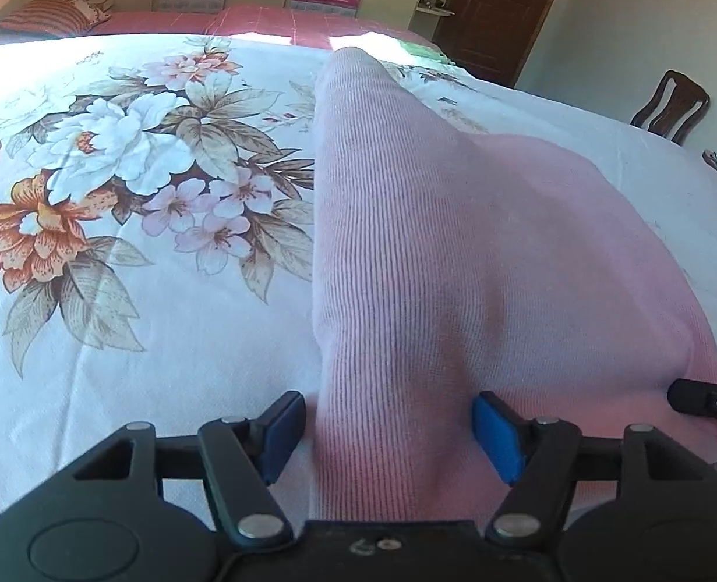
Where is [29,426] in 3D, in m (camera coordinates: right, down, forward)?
(-0.124, 0.049, 0.122)

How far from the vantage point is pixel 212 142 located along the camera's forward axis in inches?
10.74

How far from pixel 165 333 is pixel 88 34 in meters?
1.784

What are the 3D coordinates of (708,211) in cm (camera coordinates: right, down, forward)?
(48.1, -11.5, 45.0)

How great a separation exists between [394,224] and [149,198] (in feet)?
0.497

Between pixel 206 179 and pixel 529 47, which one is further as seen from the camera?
pixel 529 47

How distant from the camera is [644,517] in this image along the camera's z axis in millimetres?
52

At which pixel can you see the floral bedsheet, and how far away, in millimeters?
(109,230), 199 millimeters

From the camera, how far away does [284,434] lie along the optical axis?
0.118 m

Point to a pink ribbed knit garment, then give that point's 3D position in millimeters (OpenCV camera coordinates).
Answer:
(459,265), at (37, -9, 157)

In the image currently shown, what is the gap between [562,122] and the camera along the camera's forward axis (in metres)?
0.484

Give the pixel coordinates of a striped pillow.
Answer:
[51,12]

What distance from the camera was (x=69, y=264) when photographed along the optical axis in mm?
178

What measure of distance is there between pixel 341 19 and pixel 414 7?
33.49 inches

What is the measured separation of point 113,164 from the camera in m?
0.237

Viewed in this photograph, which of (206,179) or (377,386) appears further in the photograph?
(206,179)

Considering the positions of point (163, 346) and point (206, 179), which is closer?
point (163, 346)

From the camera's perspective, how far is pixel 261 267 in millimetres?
205

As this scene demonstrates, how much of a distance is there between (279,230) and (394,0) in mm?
2592

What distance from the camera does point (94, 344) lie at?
154 mm
